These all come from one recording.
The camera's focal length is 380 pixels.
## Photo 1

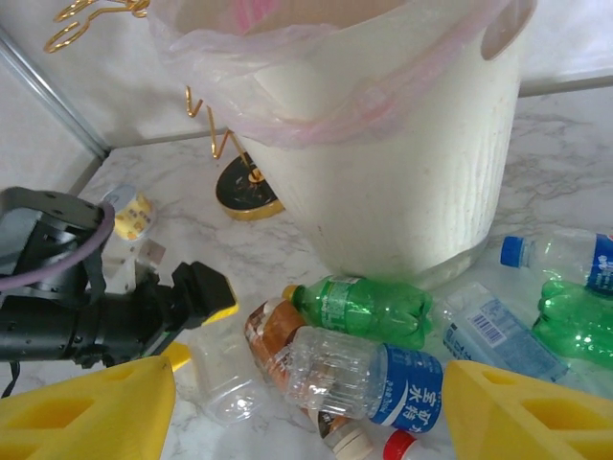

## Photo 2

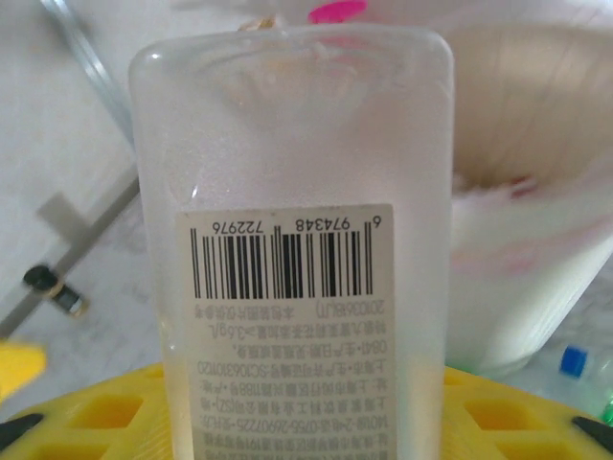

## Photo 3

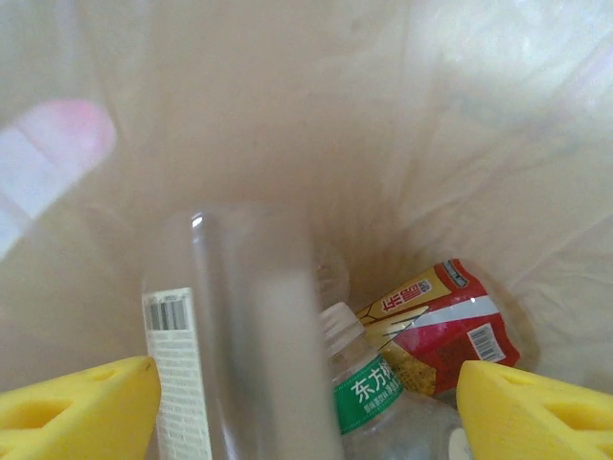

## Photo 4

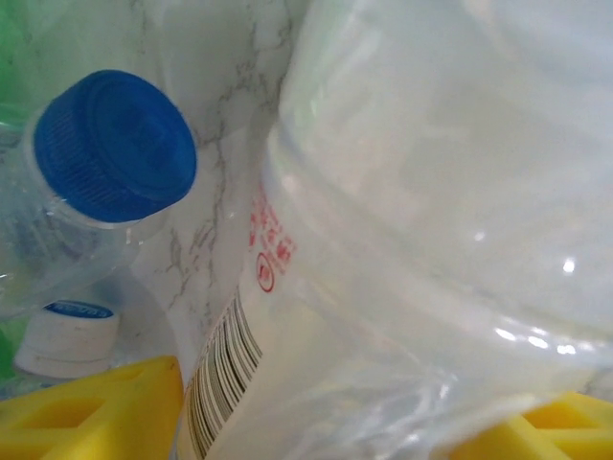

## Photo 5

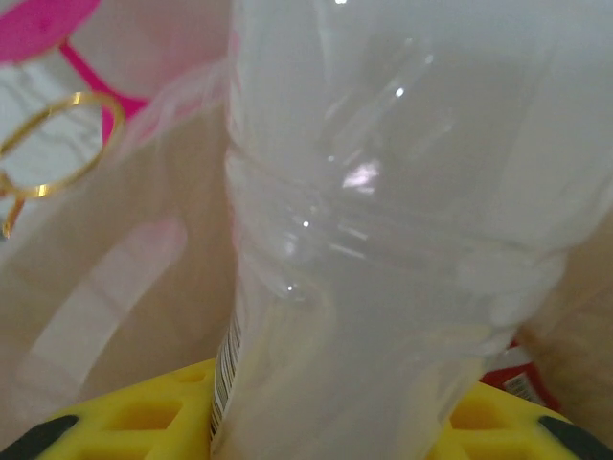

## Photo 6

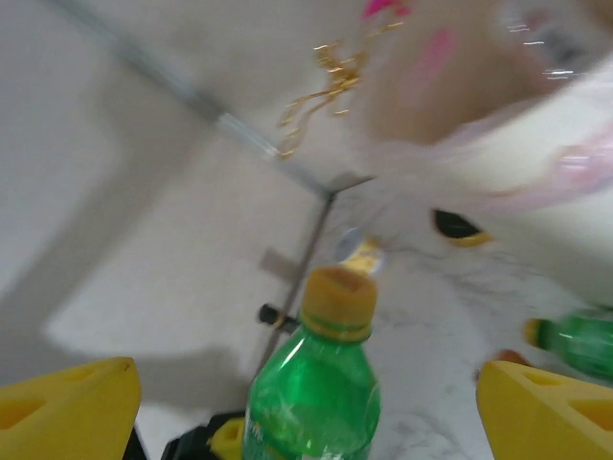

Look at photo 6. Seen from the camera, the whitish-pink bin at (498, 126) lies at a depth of 0.180 m.
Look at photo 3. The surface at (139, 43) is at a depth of 0.108 m.
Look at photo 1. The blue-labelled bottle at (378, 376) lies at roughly 0.289 m from the camera.
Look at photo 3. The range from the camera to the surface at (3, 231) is 0.116 m.
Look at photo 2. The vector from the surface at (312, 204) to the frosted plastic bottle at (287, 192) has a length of 0.005 m.
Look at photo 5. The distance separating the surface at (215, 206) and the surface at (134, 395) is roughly 0.093 m.
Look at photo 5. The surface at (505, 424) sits 0.064 m from the camera.
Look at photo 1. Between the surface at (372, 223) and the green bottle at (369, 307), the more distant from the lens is the green bottle at (369, 307).
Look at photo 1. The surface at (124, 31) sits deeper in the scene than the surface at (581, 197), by 0.219 m.
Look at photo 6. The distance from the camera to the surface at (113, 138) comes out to 0.789 m.
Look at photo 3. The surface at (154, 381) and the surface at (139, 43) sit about 0.093 m from each other.
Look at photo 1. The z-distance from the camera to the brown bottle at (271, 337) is 0.363 m.
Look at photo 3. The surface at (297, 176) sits 0.181 m from the camera.
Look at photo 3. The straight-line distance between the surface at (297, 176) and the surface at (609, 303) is 0.139 m.
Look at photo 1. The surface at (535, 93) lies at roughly 0.549 m from the camera.
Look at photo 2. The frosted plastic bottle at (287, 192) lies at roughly 0.063 m from the camera.
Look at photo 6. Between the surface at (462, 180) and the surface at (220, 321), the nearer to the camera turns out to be the surface at (462, 180).
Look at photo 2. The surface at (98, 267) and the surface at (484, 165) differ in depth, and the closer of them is the surface at (484, 165).
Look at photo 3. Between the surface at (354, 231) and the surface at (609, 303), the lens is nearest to the surface at (609, 303).
